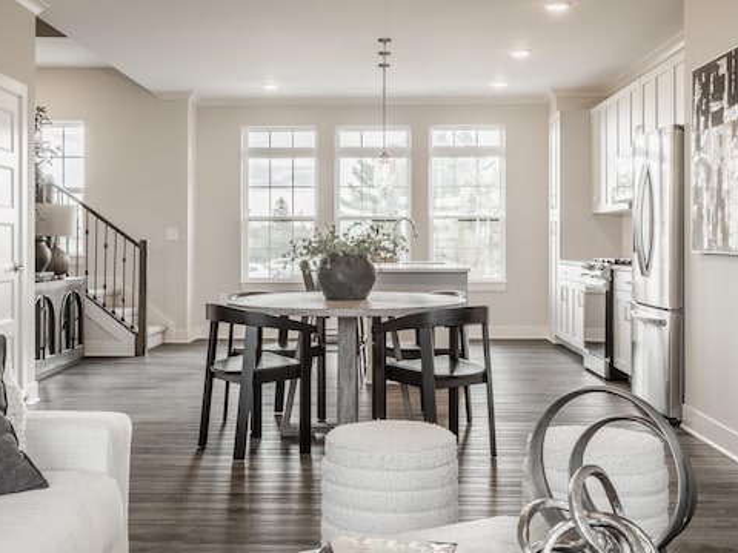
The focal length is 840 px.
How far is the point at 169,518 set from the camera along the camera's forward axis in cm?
331

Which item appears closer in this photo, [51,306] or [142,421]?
[142,421]

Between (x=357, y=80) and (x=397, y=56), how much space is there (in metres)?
1.23

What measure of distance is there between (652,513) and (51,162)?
343 inches

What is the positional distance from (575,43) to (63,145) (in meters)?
5.74

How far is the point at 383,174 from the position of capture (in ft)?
27.2

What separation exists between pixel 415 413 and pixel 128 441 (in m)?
3.17

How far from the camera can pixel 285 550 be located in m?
2.93

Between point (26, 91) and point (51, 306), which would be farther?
point (51, 306)

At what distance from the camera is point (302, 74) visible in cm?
829

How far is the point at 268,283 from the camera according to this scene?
978 cm

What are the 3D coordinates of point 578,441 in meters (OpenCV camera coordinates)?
(0.39, 0.31, 1.58)

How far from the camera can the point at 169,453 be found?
14.4 feet

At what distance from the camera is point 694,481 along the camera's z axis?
1453mm

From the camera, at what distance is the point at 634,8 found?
589cm

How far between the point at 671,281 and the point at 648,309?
36 centimetres

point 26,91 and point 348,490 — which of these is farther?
point 26,91

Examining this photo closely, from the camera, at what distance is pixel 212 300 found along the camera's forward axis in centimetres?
985

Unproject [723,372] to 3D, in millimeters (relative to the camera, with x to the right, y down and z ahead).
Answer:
(1869, 507, 4424)

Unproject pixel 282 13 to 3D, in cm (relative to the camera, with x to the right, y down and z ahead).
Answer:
(-62, -188, 605)

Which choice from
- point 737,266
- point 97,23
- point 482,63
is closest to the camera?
point 737,266

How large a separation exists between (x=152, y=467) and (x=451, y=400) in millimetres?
1561

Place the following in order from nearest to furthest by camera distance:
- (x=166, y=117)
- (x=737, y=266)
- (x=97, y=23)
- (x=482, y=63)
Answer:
1. (x=737, y=266)
2. (x=97, y=23)
3. (x=482, y=63)
4. (x=166, y=117)
